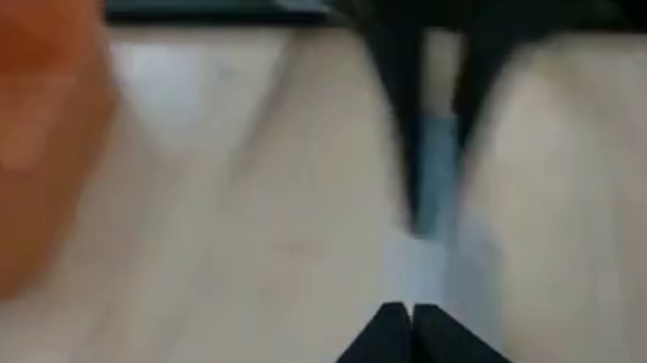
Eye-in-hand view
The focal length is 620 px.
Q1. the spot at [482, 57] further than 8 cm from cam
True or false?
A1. true

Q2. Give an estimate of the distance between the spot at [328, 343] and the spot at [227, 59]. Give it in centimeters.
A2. 30.1 cm

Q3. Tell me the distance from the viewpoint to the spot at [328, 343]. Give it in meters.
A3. 0.339 m

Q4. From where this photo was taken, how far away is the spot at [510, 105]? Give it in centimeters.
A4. 46.1 cm

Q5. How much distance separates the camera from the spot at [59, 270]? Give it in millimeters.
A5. 403 mm

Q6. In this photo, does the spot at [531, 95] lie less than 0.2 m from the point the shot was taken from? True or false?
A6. false

